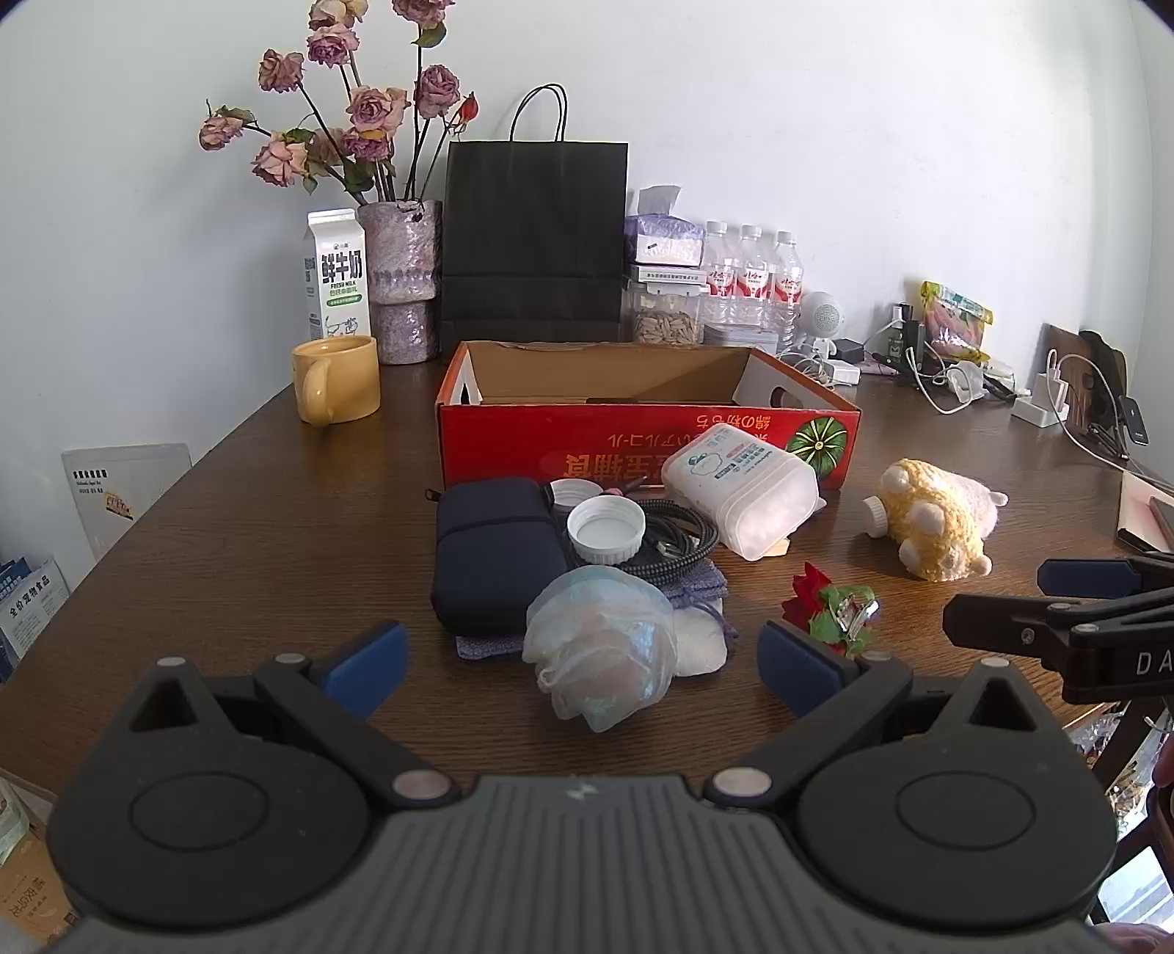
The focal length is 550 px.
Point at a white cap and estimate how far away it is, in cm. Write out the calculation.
Position in the image: (606, 530)
Endpoints: (567, 530), (645, 530)
Apparent size = 645 - 567 = 78 px
Real size ≈ 4.1 cm
Distance = focal length × real size / apparent size = 550 × 4.1 / 78 = 28.9 cm
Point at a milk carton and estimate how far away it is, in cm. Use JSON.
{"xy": [334, 276], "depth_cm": 63.1}
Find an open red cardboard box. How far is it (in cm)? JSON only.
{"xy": [646, 441], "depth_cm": 38.6}
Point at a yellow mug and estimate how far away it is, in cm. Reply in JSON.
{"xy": [336, 380], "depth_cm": 50.7}
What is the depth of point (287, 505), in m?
0.374
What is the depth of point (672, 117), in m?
0.720
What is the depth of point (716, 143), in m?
0.744
